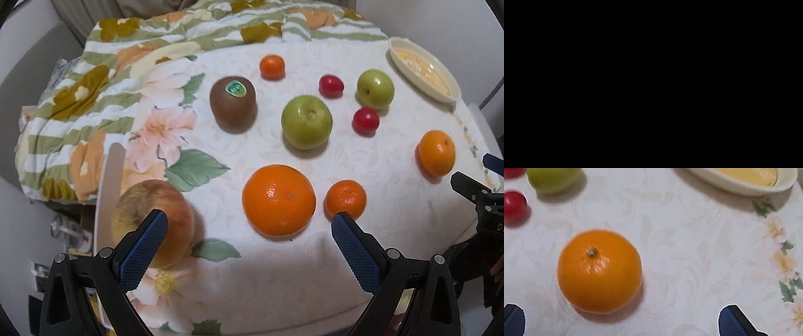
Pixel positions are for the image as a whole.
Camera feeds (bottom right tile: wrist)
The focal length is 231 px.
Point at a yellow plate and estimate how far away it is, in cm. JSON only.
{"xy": [785, 182], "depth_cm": 21.7}
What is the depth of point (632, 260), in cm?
14.6
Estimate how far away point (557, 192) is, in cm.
22.6
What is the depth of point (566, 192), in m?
0.227
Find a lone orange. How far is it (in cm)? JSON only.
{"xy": [599, 270], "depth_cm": 13.7}
